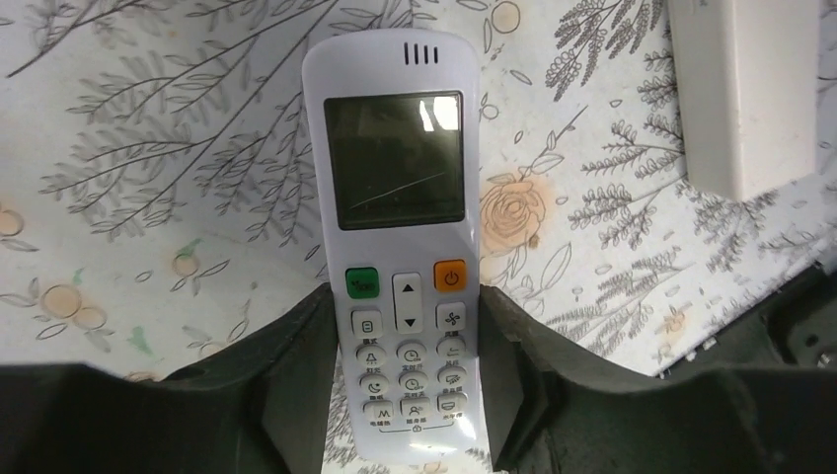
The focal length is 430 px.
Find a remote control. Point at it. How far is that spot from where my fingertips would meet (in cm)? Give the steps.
Where the fingertips would meet: pixel (414, 295), depth: about 14.9 cm
Remote control: pixel (400, 197), depth: about 11.8 cm
Forward = object depth - fingertip depth = 11.8 - 14.9 = -3.1 cm
Right of the fingertips: about -0.3 cm
Down from the fingertips: about -3.1 cm
Total distance = sqrt(forward^2 + right^2 + down^2) = sqrt((-3.1)^2 + (-0.3)^2 + (-3.1)^2) = 4.4 cm
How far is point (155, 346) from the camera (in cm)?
15.4
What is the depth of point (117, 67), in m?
0.120
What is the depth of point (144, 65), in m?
0.121
